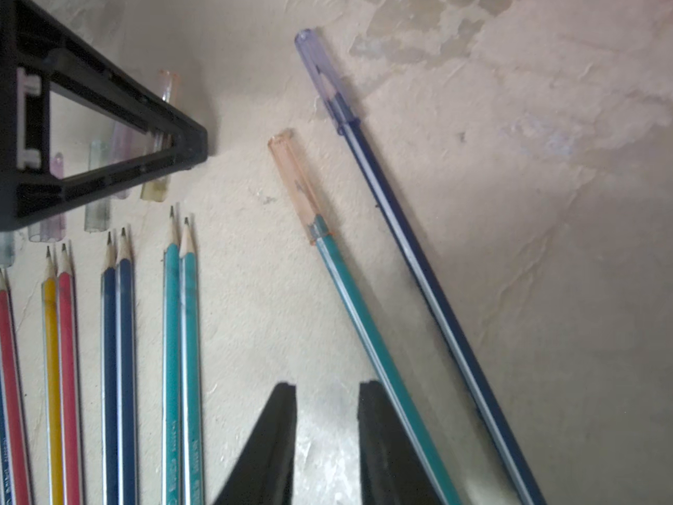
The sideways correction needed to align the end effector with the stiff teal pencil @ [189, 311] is 64 millimeters left.
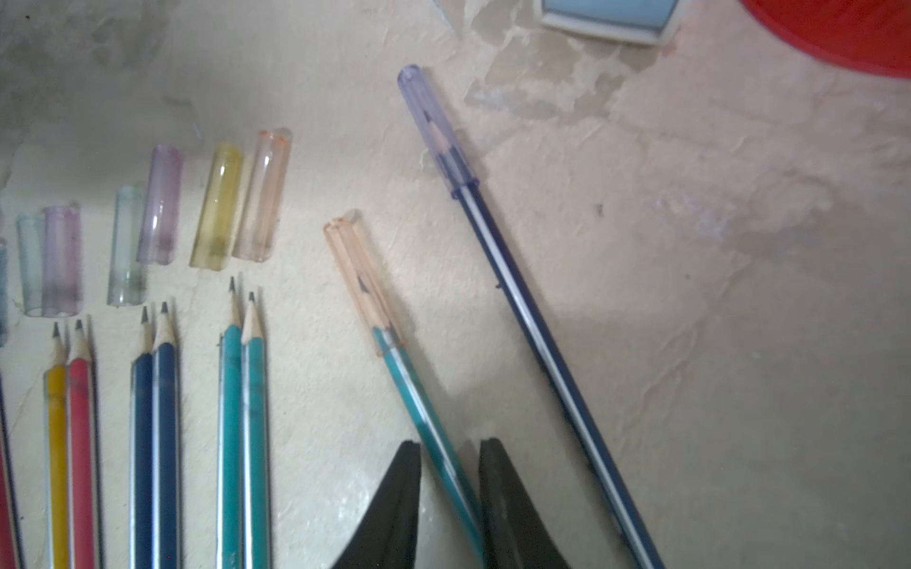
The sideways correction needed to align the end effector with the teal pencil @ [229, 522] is 78 millimeters left.
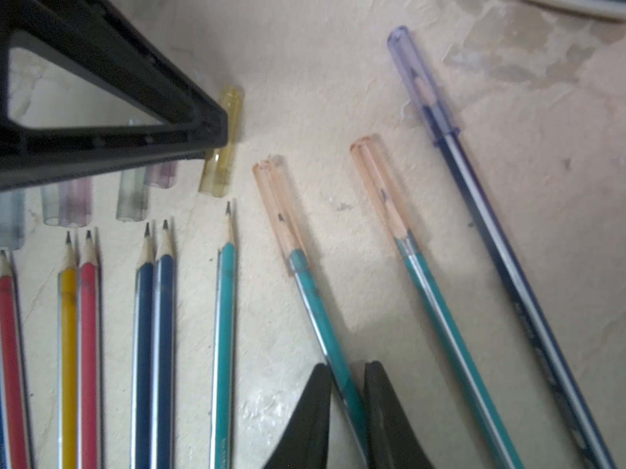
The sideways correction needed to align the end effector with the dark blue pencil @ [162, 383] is 80 millimeters left.
